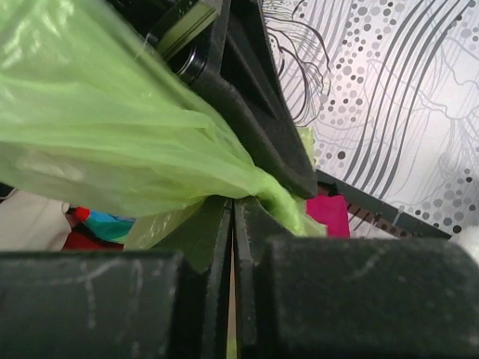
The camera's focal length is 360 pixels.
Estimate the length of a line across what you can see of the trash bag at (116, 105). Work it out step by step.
Physical span: about 5.0 cm
Opposite edges: (76, 204), (143, 41)
Span in the image = sqrt((143 - 76)^2 + (204 - 41)^2) = 176 px
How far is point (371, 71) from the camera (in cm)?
69.4
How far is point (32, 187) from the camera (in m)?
0.096
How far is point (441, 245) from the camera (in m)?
0.035
